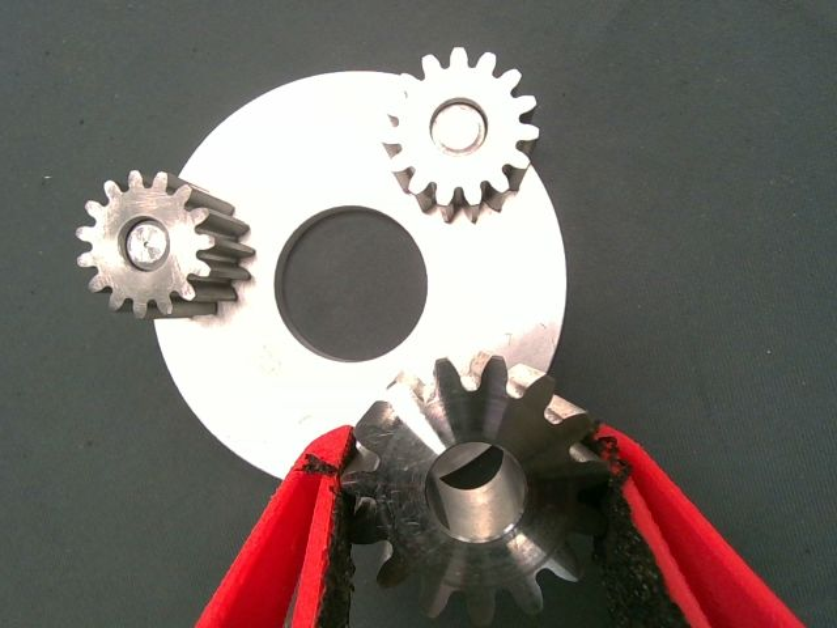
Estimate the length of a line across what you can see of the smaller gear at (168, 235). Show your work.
True size ≈ 4.1 cm
Edges: (142, 317), (185, 183)
Apparent size = √((185 - 142)² + (317 - 183)²) = 141 px
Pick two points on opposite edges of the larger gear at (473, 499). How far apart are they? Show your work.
True size ≈ 3.6 cm
Edges: (458, 589), (497, 357)
Apparent size = √((497 - 458)² + (589 - 357)²) = 235 px
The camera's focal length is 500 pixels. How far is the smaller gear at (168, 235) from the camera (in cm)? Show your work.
Depth = focal length × true size / apparent size = 500 × 4.1 / 141 = 14.5 cm
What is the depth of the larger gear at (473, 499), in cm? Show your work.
Depth = focal length × true size / apparent size = 500 × 3.6 / 235 = 7.7 cm
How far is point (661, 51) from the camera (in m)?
0.17
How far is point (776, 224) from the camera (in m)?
0.17
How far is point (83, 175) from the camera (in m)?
0.18
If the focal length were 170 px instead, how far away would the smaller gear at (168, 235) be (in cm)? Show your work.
Depth = focal length × true size / apparent size = 170 × 4.1 / 141 = 4.9 cm
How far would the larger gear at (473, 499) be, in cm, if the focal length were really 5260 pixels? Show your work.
Depth = focal length × true size / apparent size = 5260 × 3.6 / 235 = 80.6 cm
